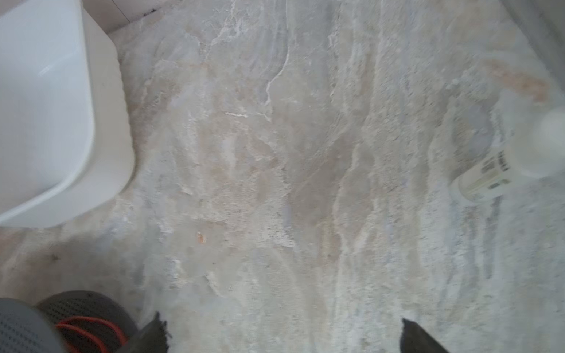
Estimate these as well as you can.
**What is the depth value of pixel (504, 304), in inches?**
6.9 inches

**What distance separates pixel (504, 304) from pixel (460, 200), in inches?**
3.0 inches

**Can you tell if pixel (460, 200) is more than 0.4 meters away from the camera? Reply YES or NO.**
NO

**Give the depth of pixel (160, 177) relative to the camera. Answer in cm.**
26.6 centimeters

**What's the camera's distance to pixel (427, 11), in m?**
0.262 meters

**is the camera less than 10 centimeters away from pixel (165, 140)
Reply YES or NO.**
NO

